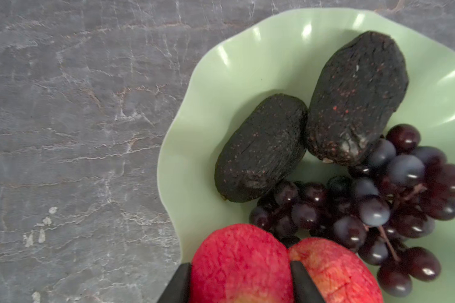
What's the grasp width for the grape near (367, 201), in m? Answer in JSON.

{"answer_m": 0.017}

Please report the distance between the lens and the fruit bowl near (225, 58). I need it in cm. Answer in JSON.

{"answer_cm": 14.5}

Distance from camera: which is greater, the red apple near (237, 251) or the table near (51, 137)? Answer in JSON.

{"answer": "table"}

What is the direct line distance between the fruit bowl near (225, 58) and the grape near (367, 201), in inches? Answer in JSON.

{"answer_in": 5.0}

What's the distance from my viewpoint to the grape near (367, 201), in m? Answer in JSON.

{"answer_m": 0.124}

